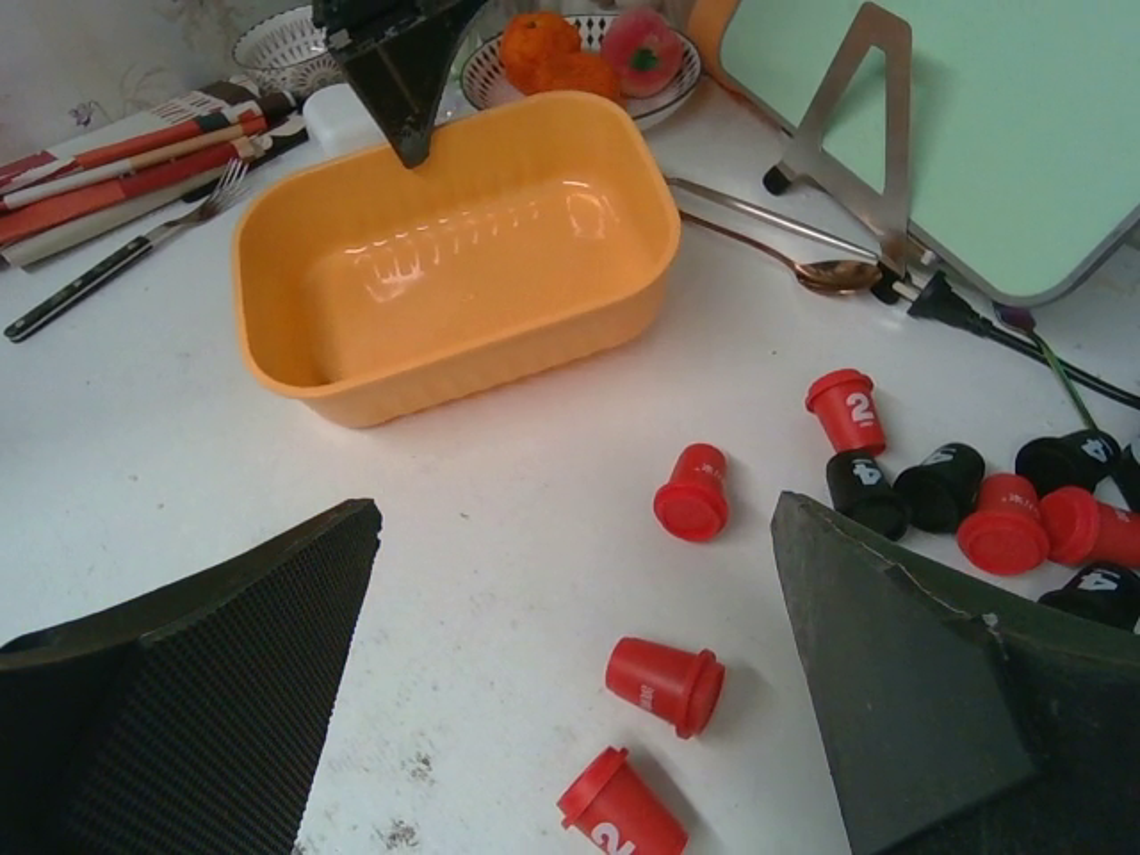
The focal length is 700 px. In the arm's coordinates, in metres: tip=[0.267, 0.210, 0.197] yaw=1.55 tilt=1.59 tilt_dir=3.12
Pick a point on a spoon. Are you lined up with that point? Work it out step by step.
Spoon: at (825, 276)
Where the gripper would land if lowered straight down: (592, 764)
Offset right in the image ~ 0.154 m
Offset up in the image ~ 0.283 m
Image right, in the arm's axes = (cos(yaw), sin(yaw)) = (cos(1.55), sin(1.55)) = (0.021, 1.000)
Image up, in the arm's axes = (-sin(yaw), cos(yaw)) = (-1.000, 0.021)
Move = offset right * image right + offset up * image up = 0.154 * (0.021, 1.000) + 0.283 * (-1.000, 0.021) = (-0.280, 0.160) m
New position = tip + move = (0.267, 0.210) + (-0.280, 0.160) = (-0.013, 0.370) m
Length of the move = sqrt((-0.280)**2 + 0.160**2) = 0.322 m
Lined up (within 0.02 m)? 0.322 >= 0.02, so no
